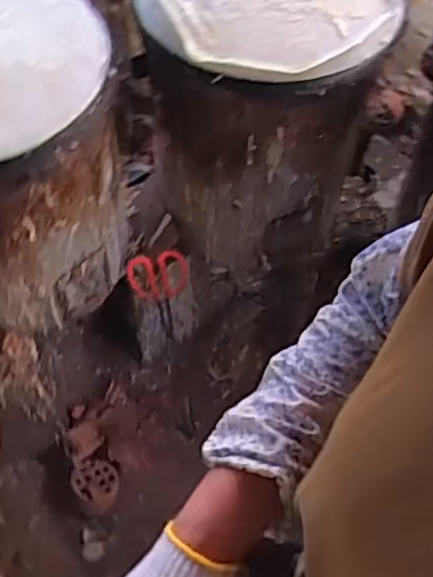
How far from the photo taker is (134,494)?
1379mm

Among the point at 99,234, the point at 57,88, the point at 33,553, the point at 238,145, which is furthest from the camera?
the point at 33,553

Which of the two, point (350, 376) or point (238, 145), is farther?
point (238, 145)

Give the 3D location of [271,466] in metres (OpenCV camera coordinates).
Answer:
(0.034, 0.112, 0.422)

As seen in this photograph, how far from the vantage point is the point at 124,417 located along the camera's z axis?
1470mm

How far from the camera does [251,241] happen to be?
117.3 cm

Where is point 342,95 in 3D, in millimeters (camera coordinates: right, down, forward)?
(178, -275, 934)

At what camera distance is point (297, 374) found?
18.24 inches

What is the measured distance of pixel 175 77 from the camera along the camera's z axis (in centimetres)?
88.6

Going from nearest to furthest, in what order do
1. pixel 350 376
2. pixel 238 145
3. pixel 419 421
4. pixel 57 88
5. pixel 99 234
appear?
pixel 419 421 < pixel 350 376 < pixel 57 88 < pixel 238 145 < pixel 99 234

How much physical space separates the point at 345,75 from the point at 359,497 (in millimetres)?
685

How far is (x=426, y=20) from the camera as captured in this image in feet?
5.388

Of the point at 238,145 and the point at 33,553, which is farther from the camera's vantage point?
the point at 33,553

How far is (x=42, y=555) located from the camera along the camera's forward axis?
1315mm

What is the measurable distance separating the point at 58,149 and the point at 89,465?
30.60 inches

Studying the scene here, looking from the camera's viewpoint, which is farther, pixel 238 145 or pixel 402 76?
pixel 402 76

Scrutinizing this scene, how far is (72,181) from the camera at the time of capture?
3.004ft

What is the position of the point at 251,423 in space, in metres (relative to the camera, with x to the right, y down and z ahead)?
(0.023, 0.089, 0.443)

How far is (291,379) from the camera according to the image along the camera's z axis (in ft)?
1.512

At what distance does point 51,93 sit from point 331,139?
444 millimetres

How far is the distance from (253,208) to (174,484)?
2.130 feet

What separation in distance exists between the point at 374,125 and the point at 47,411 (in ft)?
3.486

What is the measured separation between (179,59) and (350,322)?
537 millimetres
